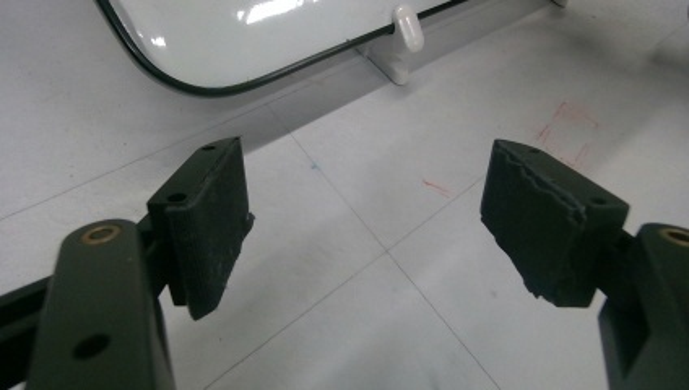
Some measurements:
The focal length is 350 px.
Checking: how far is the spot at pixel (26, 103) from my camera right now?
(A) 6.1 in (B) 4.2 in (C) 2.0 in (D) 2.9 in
A
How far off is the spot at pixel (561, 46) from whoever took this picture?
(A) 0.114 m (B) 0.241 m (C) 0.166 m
B
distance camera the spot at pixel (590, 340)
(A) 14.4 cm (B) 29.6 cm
A
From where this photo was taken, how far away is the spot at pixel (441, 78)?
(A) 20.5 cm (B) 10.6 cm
A
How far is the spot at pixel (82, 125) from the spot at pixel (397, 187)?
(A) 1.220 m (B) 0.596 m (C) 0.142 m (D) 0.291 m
C
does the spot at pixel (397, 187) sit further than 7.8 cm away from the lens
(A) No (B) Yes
B
